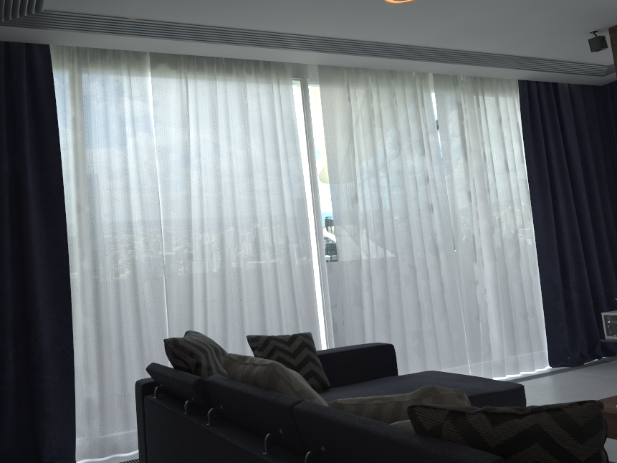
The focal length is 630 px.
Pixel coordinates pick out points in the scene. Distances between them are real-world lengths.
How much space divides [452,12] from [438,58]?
34.4 inches

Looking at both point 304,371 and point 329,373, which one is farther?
point 329,373

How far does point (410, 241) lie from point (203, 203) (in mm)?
1671

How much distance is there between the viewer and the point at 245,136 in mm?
4474

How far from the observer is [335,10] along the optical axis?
12.4 ft

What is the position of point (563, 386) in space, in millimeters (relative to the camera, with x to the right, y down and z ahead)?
(1871, 1134, 4802)

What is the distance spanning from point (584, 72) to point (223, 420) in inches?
186

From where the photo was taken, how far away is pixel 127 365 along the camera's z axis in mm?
3988

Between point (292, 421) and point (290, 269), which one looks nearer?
point (292, 421)

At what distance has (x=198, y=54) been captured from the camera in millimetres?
4265

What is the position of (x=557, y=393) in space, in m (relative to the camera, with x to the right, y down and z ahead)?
(1.75, 1.13, 4.61)

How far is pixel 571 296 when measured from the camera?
5.77m

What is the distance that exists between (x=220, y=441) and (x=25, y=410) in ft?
6.29

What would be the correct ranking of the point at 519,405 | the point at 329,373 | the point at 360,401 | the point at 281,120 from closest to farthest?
1. the point at 360,401
2. the point at 519,405
3. the point at 329,373
4. the point at 281,120

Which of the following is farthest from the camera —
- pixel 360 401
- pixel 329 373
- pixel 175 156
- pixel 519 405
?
pixel 175 156

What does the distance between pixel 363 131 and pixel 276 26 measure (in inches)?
52.2

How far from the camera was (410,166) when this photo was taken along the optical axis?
16.8ft

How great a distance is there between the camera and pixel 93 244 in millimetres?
3906

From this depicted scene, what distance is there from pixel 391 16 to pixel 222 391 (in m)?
2.62

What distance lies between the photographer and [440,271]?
5088 mm

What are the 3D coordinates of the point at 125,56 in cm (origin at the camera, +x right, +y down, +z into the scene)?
(-123, -117, 415)

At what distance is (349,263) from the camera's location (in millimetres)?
4781
